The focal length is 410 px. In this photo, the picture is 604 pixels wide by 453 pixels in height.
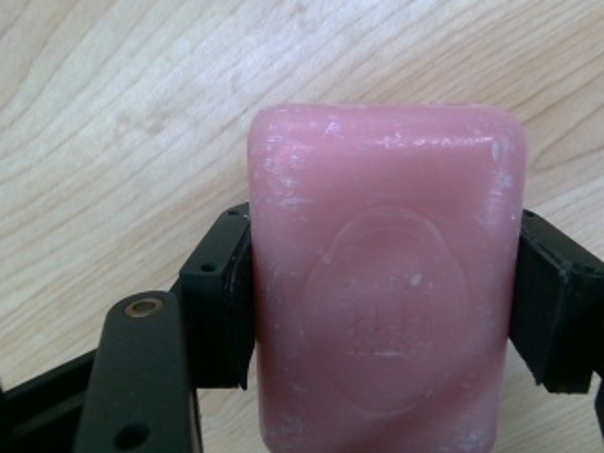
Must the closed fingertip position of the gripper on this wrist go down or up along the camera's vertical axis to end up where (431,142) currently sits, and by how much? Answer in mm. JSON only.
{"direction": "up", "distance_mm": 16}

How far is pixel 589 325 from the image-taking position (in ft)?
0.22

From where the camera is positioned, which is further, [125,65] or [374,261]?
[125,65]

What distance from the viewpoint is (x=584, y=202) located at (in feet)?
0.37

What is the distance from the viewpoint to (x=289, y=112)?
0.242 ft

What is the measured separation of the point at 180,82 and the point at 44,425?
0.09m

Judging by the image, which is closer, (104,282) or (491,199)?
(491,199)

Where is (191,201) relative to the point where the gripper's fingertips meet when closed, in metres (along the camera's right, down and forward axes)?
(-0.051, -0.010, 0.014)

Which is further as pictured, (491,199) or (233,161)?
(233,161)

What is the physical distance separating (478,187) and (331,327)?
37 millimetres

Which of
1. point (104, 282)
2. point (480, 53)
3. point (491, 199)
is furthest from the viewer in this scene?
point (104, 282)

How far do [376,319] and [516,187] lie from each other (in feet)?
0.12

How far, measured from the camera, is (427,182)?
0.230 ft

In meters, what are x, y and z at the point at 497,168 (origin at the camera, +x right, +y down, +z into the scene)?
(0.034, -0.010, 0.069)

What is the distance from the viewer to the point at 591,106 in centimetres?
10.8

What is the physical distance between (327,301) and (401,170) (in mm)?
27

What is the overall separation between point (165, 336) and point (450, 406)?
0.185 feet

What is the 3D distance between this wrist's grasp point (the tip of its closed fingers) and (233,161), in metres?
0.04

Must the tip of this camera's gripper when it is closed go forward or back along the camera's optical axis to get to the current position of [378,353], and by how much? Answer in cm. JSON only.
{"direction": "back", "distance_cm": 3.2}

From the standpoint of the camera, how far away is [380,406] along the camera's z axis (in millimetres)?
81

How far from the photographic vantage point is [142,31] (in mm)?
115

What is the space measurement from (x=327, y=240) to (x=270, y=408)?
0.04m

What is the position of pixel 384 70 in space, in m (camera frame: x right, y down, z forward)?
(0.023, -0.043, 0.111)

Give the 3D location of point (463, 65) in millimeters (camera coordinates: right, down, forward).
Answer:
(44, -44, 109)

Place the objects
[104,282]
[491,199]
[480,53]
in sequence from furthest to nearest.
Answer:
1. [104,282]
2. [480,53]
3. [491,199]

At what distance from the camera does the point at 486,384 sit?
0.08m

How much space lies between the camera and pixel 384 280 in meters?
0.07
